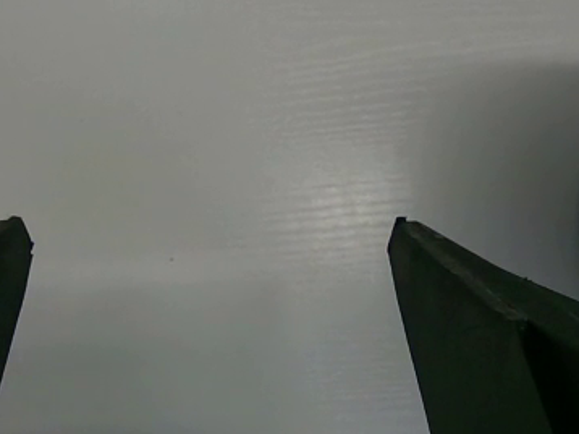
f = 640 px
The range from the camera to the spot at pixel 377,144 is 293 mm.
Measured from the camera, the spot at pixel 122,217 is 278 mm away.
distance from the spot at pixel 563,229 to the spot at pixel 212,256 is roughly 159 mm
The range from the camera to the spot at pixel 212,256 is 281 mm.
